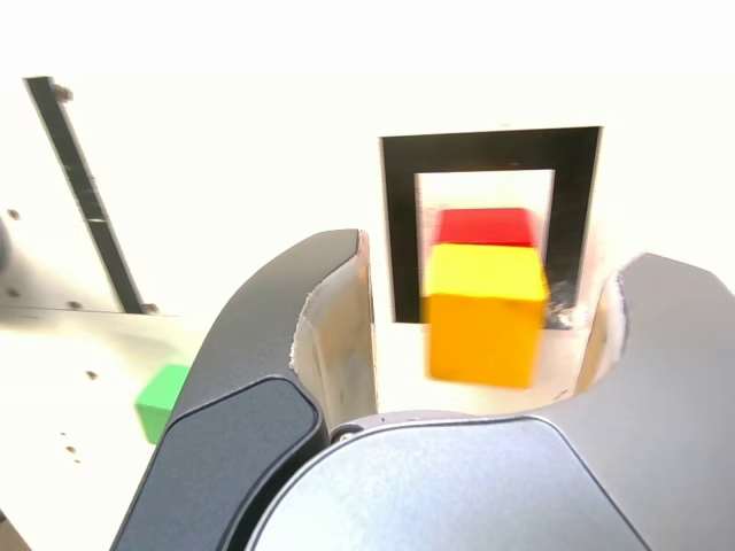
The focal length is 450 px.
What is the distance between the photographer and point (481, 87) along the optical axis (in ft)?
0.63

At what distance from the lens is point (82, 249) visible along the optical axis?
28.8 centimetres

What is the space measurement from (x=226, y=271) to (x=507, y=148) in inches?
6.76

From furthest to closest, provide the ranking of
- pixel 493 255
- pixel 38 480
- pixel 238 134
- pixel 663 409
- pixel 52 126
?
pixel 38 480
pixel 52 126
pixel 238 134
pixel 493 255
pixel 663 409

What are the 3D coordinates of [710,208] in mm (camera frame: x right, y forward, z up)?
(153, 196, 30)

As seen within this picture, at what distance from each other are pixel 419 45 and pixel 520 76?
0.04 meters

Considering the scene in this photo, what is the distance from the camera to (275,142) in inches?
8.86

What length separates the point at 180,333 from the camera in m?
0.30

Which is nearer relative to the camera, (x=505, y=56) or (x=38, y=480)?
(x=505, y=56)

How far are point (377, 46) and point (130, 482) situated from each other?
431mm

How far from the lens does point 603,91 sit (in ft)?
0.60

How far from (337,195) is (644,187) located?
143 mm

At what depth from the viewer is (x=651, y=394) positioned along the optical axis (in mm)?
62

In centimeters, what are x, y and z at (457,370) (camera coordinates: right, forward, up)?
(3.7, 17.8, -3.7)

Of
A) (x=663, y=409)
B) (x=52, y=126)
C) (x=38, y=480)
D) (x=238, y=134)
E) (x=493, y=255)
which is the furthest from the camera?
(x=38, y=480)

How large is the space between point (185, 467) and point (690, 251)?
23.2cm

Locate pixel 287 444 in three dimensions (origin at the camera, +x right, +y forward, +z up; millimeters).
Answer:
(-11, 64, -24)

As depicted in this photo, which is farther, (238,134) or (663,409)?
(238,134)

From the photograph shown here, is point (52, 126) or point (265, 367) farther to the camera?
point (52, 126)

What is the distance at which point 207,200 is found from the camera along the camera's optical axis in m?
0.25

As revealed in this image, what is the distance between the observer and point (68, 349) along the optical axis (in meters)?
0.34

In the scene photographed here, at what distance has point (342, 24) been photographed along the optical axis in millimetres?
193

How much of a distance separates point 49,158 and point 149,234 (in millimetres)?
70
